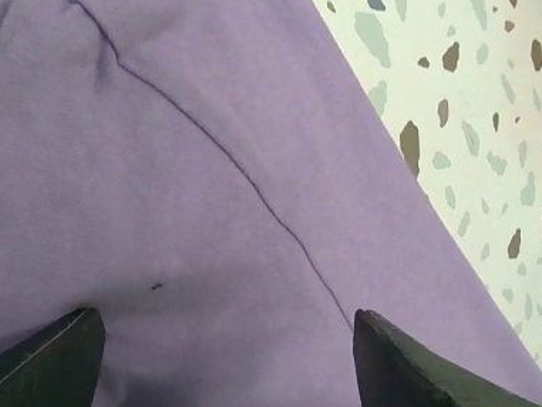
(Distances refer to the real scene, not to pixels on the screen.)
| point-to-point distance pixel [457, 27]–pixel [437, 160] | 71 millimeters. |
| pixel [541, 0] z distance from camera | 340 millimeters. |
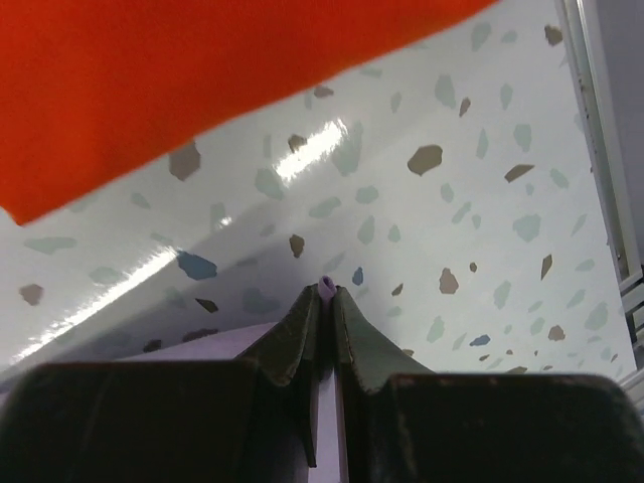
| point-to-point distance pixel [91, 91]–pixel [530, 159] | 208 millimeters. |
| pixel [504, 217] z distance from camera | 228 millimeters. |
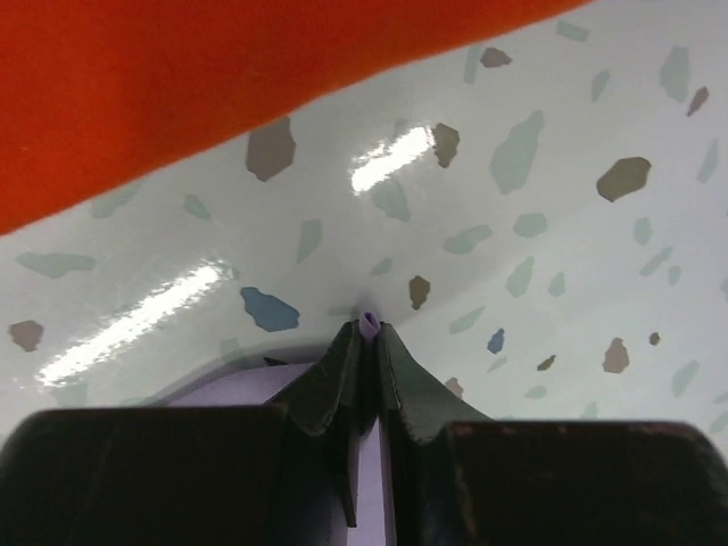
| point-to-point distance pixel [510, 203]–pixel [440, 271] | 31 millimeters. |
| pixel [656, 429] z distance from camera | 33 millimeters. |
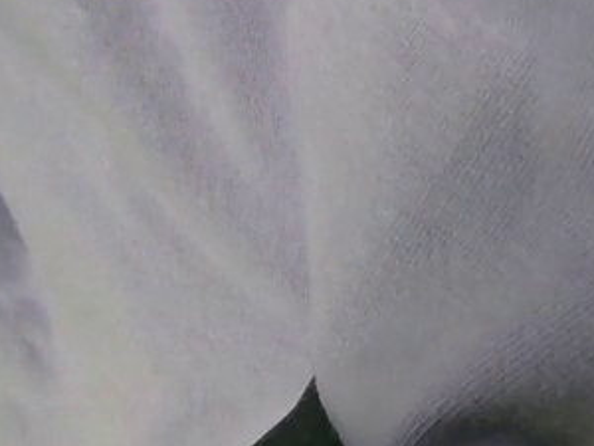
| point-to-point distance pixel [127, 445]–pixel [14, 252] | 63 millimeters. |
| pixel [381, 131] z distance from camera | 95 millimeters. |
